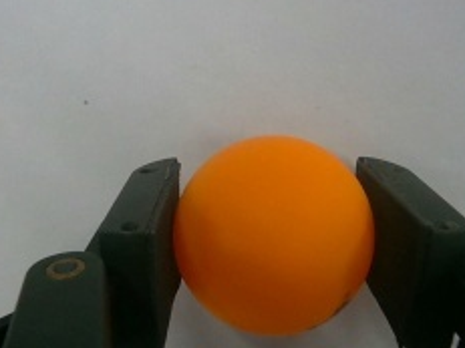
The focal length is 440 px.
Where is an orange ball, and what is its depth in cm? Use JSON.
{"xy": [274, 222], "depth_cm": 8.4}
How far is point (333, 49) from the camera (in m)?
0.109
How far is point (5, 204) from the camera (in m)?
0.119
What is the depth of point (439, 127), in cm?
10.6
